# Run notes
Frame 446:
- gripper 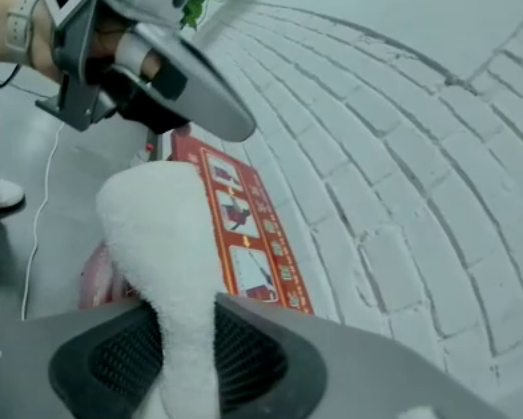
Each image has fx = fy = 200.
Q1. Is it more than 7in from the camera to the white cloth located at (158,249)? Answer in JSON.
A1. {"result": false}

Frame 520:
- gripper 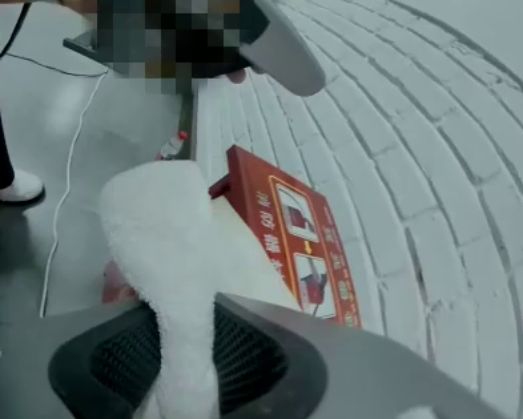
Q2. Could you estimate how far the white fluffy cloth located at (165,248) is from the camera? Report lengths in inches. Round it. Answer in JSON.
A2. {"result_in": 3}

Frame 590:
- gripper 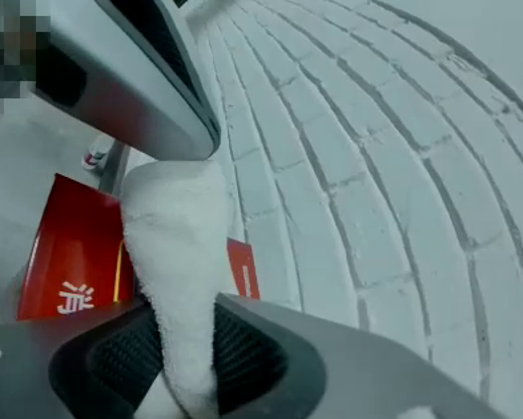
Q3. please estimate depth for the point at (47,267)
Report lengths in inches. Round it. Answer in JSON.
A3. {"result_in": 2}

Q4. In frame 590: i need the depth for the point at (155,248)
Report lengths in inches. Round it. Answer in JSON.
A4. {"result_in": 3}

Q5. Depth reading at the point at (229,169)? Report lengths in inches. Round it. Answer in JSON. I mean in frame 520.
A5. {"result_in": 8}

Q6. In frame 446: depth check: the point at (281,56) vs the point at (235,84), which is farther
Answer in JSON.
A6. {"result": "point at (235,84)"}

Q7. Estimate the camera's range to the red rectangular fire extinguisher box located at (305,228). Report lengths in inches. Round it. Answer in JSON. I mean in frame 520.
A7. {"result_in": 9}

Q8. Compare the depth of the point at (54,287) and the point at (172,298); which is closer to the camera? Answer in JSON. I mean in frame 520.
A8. {"result": "point at (172,298)"}

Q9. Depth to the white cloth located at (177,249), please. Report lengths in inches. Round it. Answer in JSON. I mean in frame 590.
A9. {"result_in": 3}

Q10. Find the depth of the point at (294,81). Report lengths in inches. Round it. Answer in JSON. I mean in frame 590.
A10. {"result_in": 14}

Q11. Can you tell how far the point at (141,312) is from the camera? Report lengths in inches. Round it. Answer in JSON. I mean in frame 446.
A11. {"result_in": 3}

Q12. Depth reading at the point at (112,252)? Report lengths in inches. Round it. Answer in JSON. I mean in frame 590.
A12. {"result_in": 3}

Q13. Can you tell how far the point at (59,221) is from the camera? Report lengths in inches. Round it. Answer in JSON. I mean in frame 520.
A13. {"result_in": 15}

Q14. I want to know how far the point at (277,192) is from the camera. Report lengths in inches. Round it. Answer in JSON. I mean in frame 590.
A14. {"result_in": 12}

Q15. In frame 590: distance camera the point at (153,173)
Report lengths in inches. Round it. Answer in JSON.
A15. {"result_in": 3}

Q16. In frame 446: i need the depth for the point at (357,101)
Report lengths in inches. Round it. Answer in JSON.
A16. {"result_in": 15}

